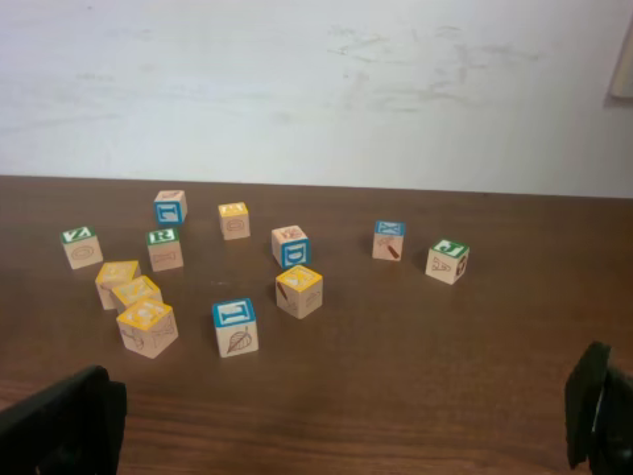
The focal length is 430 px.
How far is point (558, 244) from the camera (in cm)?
49.3
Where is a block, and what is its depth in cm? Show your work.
Pixel: (235, 316)
Edges: (231, 301), (240, 353)
Apparent size = √((240 − 231)² + (353 − 301)²) = 53 px
True size ≈ 4.1 cm
Depth = focal length × true size / apparent size = 430 × 4.1 / 53 = 33.3 cm
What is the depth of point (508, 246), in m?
0.49
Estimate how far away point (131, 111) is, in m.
0.59
